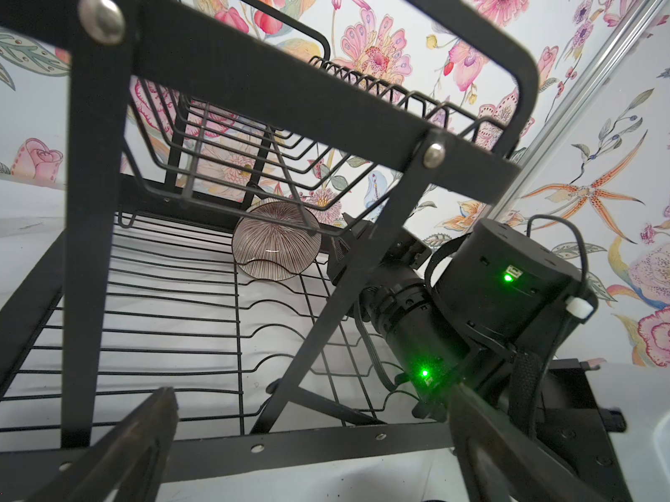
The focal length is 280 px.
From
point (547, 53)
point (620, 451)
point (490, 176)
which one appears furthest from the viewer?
point (547, 53)

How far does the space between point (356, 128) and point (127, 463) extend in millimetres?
116

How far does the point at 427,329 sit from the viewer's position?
0.666 feet

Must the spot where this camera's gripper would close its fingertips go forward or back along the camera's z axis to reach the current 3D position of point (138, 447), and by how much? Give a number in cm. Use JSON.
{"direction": "back", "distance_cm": 2.2}

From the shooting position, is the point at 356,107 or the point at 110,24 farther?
the point at 356,107

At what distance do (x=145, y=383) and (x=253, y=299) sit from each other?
0.136 meters

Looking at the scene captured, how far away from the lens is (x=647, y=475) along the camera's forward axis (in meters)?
0.154

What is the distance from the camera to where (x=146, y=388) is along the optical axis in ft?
0.713

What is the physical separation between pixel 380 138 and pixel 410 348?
0.478ft

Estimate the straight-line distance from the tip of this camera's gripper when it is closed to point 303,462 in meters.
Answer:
0.150

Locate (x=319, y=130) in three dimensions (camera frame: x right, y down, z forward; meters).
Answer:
(-0.006, -0.040, 0.100)

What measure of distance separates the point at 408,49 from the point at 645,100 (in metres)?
0.491

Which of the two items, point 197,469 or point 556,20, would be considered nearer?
point 197,469

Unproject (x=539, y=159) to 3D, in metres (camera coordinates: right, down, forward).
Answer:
(0.486, -0.206, 0.714)

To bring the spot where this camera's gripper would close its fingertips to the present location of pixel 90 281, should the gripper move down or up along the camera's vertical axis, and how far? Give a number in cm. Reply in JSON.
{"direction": "up", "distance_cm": 3.8}

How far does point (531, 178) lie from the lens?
0.735m

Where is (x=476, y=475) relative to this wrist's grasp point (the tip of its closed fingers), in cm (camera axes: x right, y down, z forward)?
(4.9, 1.2, -0.8)

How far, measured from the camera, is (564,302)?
0.163 m

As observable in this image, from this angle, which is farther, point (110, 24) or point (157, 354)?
point (157, 354)

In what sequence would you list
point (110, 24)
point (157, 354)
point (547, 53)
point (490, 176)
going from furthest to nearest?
1. point (547, 53)
2. point (157, 354)
3. point (490, 176)
4. point (110, 24)

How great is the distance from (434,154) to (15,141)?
20.39 inches

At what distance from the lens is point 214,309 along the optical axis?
0.302 m

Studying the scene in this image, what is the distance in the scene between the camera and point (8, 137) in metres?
0.330

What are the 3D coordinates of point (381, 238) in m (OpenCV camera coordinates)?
(0.022, -0.006, 0.137)

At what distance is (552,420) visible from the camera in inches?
6.93

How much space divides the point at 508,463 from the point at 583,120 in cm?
84.3

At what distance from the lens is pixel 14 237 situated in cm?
26.4
